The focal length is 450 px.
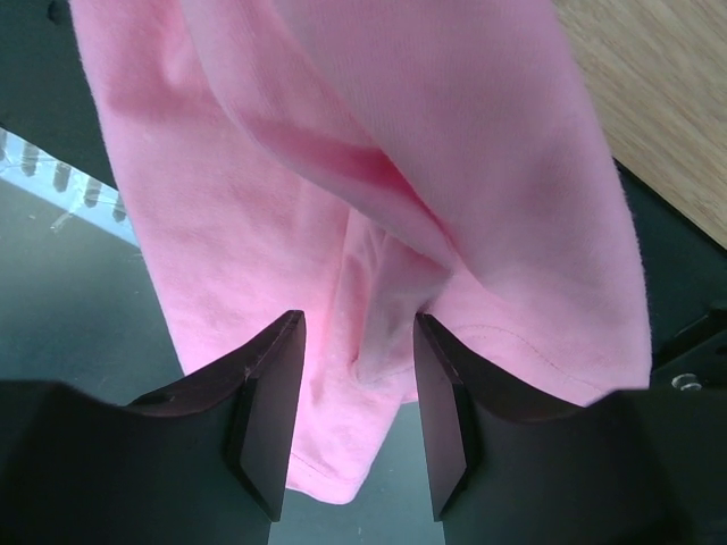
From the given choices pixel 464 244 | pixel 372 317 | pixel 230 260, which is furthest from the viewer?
pixel 230 260

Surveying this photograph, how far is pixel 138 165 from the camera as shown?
13.8 centimetres

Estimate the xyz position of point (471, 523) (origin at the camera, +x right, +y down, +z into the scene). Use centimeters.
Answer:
(1.9, 4.5, 7.8)

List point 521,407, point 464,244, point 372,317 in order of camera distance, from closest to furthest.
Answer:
point 521,407 → point 464,244 → point 372,317

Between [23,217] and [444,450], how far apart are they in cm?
17.9

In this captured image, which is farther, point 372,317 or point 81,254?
point 81,254

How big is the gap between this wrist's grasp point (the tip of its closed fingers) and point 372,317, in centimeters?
1.1

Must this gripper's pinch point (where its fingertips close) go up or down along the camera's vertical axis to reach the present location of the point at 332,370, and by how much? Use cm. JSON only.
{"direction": "down", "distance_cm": 2.3}

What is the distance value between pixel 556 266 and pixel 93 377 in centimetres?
23.2

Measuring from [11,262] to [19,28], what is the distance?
102 millimetres

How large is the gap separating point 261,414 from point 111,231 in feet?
0.399

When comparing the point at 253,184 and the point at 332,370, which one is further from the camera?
the point at 332,370

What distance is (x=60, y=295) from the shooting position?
19.8 cm

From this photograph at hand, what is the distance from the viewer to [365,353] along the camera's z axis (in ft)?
0.496

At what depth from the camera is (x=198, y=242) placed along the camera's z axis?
0.161 metres

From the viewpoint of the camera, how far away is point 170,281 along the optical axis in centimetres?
16.9

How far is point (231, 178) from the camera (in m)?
0.146

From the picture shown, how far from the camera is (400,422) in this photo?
0.792ft

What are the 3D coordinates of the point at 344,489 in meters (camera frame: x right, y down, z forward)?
(-0.010, 0.109, 0.220)

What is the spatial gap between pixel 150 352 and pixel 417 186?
0.173 metres

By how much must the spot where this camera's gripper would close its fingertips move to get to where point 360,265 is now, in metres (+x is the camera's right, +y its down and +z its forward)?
(0.001, -0.020, 0.005)

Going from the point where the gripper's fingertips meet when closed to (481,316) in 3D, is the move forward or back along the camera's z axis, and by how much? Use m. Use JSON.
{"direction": "forward", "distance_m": 0.021}

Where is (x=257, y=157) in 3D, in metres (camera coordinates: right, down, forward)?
(-0.034, -0.036, 0.141)

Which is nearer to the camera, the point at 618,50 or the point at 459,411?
the point at 459,411

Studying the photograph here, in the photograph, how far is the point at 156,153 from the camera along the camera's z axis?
13.6 cm

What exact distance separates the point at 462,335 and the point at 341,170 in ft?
0.320

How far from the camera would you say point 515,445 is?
53 mm
